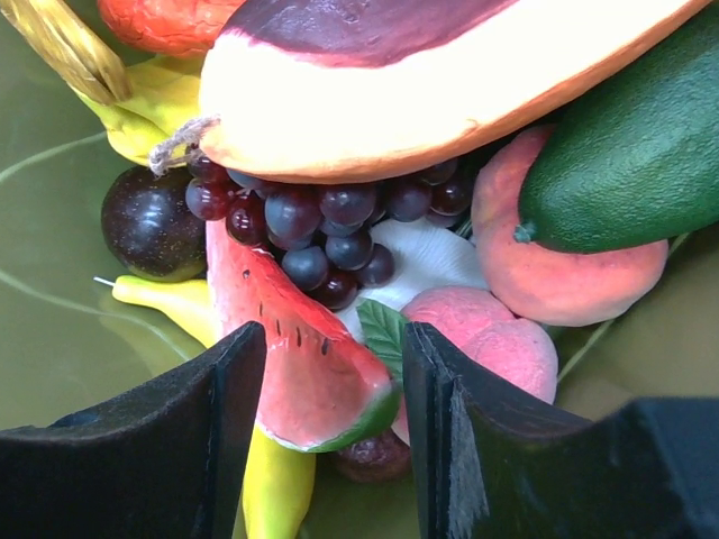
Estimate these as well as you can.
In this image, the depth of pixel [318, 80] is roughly 137 millimetres.
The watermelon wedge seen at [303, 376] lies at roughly 165 millimetres from the camera.
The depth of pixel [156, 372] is 233 millimetres.
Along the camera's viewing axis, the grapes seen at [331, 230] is 193 millimetres out.
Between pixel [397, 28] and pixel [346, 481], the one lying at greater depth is pixel [346, 481].
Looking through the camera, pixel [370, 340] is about 190 millimetres away.
